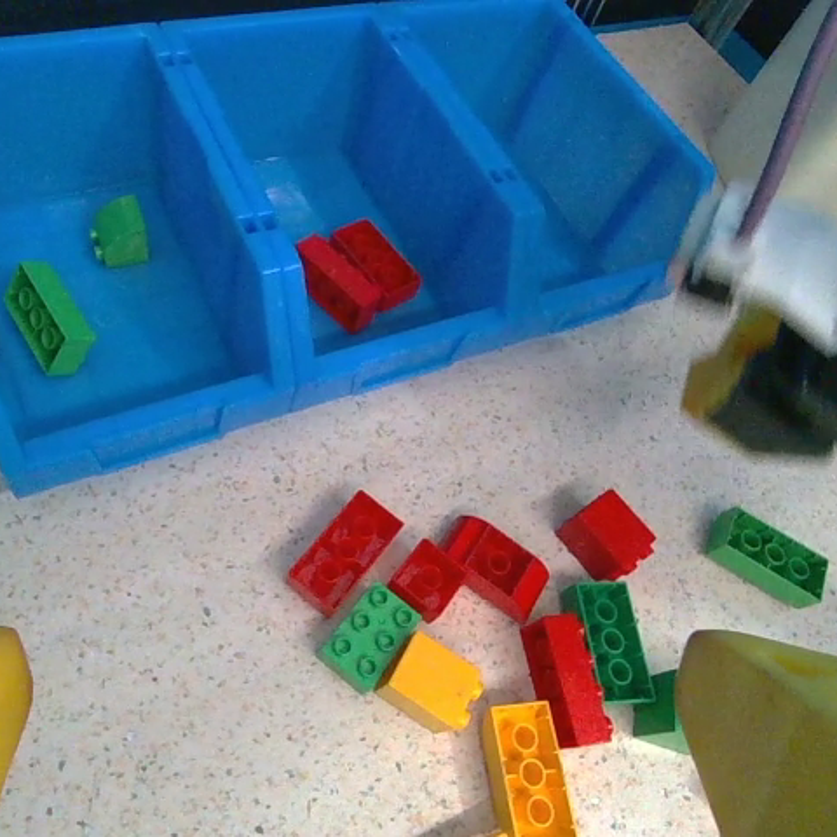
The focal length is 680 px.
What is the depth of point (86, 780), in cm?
31.1
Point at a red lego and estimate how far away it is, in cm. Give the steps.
Pixel: (361, 532)
Endpoints: (321, 534), (367, 571)
Span in the image = √((367 − 321)² + (571 − 534)²) = 59 px
True span ≈ 3.2 cm
Distance = focal length × true span ÷ span in the image = 680 × 3.2 ÷ 59 = 36.9 cm
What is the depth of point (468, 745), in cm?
34.8
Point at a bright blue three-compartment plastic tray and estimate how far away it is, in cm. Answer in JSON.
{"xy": [473, 126], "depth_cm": 41.5}
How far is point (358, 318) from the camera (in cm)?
44.1
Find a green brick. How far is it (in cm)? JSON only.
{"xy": [768, 558], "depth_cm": 40.9}
